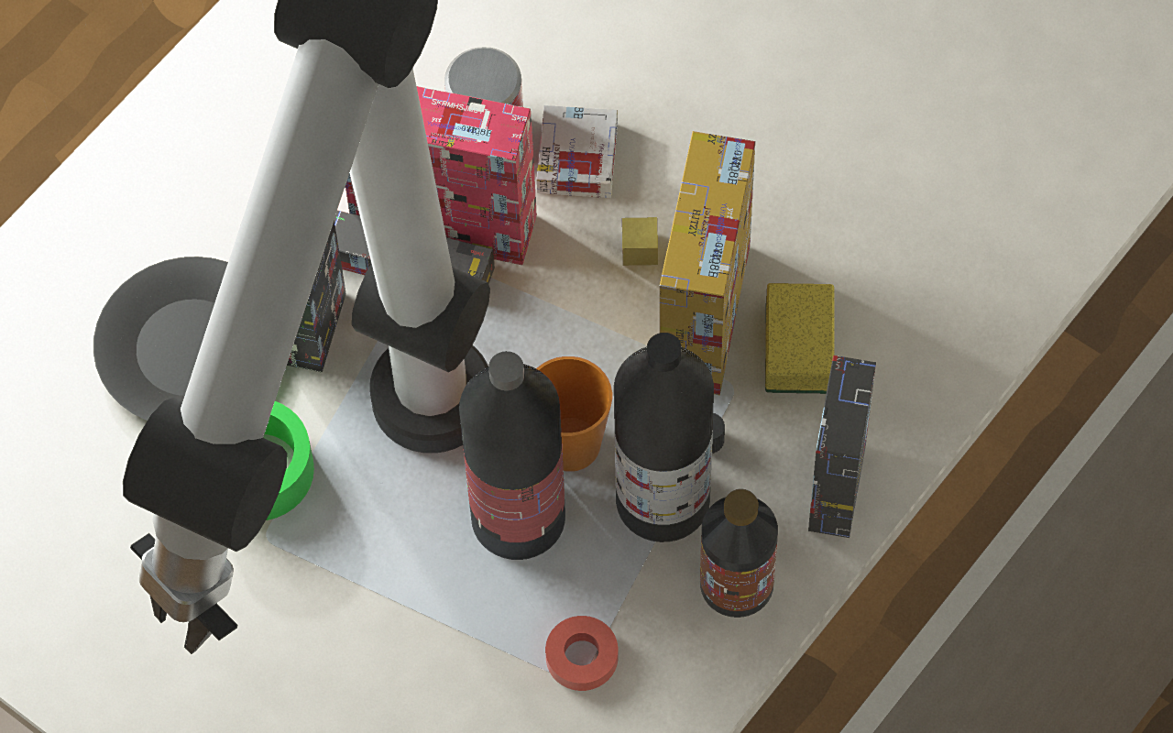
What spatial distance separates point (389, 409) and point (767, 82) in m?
0.523

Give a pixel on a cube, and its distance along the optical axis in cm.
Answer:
[640, 241], 341.8 cm

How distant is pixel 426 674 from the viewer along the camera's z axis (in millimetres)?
3258

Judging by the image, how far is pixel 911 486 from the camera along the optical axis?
3335mm

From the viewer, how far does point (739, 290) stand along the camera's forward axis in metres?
3.398

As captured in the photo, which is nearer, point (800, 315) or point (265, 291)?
point (265, 291)

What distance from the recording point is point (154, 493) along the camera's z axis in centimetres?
270.9

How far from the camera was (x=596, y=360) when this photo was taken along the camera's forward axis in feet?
11.150

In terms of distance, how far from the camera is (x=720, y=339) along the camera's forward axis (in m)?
3.276

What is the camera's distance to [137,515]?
3334 mm

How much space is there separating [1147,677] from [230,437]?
5.182 feet

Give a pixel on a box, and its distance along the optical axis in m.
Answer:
(708, 248), 3.221 m

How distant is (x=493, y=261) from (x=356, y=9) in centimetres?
78.8

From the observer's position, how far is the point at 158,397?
11.089 ft

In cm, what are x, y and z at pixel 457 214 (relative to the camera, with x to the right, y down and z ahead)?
(-12.2, -14.4, 338.5)

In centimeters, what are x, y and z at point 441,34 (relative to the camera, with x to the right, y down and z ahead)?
(-14.5, -33.1, 356.6)

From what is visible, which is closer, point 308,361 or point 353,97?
point 353,97

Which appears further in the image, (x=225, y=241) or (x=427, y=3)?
(x=225, y=241)

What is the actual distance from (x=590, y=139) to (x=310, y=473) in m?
0.438
